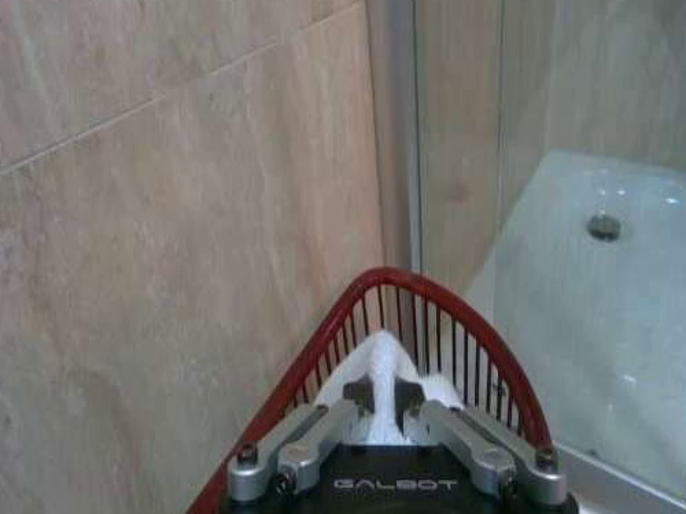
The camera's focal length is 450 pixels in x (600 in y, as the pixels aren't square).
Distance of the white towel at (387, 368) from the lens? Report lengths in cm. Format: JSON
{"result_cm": 19.4}

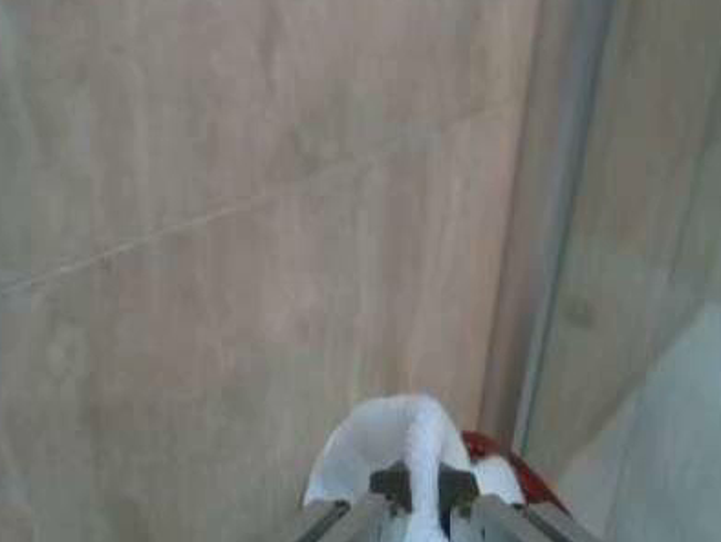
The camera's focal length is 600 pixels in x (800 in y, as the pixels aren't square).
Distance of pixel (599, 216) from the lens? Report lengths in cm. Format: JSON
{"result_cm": 46.8}

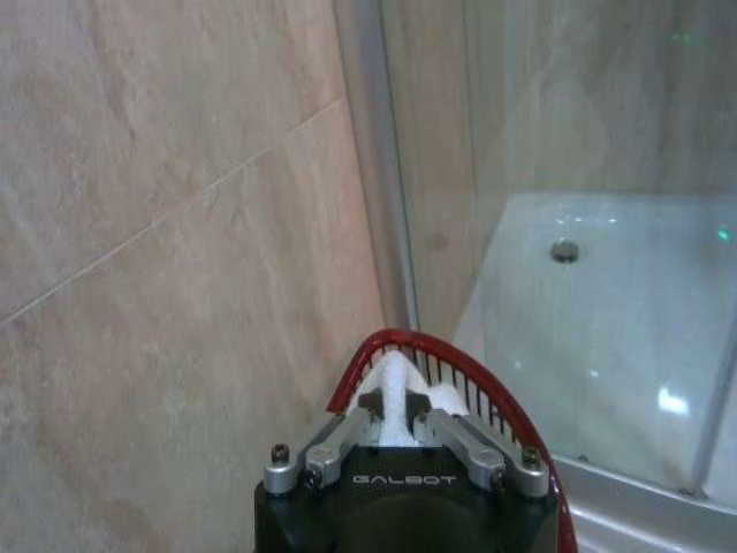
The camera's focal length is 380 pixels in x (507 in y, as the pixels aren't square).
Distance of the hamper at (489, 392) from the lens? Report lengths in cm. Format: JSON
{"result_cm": 35.1}

